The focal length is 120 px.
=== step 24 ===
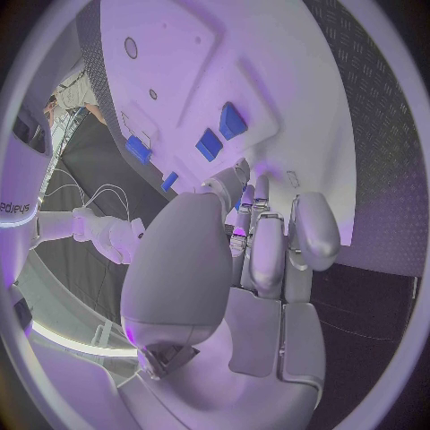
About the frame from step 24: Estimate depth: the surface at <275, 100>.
Roughly 6.3 cm.
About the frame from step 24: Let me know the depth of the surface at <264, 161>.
Roughly 11.1 cm.
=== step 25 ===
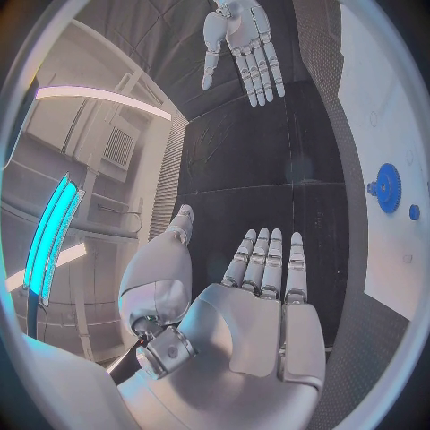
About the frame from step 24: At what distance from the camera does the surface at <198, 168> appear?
Roughly 19.0 cm.
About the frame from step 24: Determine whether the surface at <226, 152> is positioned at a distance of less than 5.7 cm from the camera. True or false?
False.
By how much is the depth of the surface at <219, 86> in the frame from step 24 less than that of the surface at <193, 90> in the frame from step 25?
82.8 cm.
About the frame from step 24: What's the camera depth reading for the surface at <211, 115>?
Roughly 9.8 cm.
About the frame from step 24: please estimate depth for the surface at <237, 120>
Roughly 8.3 cm.
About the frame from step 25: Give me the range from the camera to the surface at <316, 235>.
Roughly 45.9 cm.
